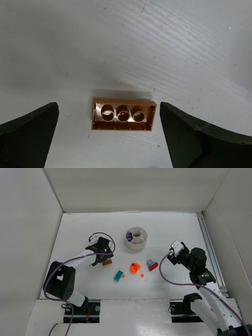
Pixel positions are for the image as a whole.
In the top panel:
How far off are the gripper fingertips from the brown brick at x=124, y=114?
Close to 1.5 inches.
